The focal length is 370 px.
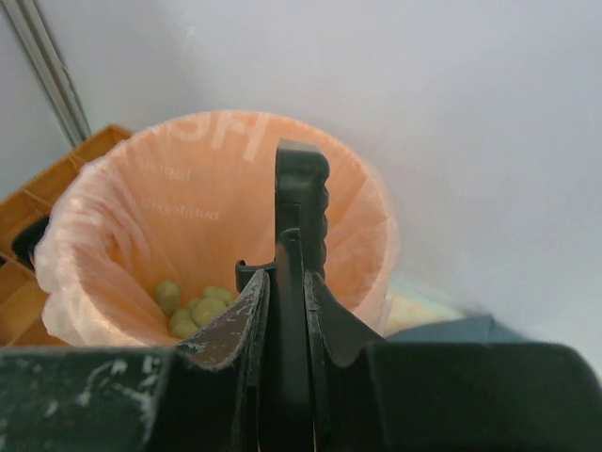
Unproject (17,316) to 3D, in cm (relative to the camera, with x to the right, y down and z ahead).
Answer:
(-34.5, 10.7, 44.3)

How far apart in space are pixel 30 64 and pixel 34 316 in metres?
0.361

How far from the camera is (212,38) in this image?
0.408 meters

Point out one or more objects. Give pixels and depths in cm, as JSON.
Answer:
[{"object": "black scoop handle", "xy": [301, 187], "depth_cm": 17.9}, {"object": "bin", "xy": [142, 217], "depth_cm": 32.6}]

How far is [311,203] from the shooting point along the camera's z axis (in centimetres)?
18.0

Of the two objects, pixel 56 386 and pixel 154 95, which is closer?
pixel 56 386

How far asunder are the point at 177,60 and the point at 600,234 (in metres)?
0.506

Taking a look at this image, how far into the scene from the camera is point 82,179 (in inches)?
10.77

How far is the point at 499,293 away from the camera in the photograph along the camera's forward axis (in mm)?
475

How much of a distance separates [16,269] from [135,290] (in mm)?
253

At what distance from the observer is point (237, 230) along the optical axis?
0.396 meters

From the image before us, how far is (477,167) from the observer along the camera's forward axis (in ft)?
1.210

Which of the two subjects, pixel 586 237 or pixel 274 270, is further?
pixel 586 237

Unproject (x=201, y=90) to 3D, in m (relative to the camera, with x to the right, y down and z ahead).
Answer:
(-0.127, -0.177, 0.470)

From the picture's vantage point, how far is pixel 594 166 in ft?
1.043

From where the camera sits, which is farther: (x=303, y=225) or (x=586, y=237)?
(x=586, y=237)

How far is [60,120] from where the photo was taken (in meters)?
0.605

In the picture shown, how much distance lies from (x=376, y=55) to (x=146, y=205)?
25.1 centimetres
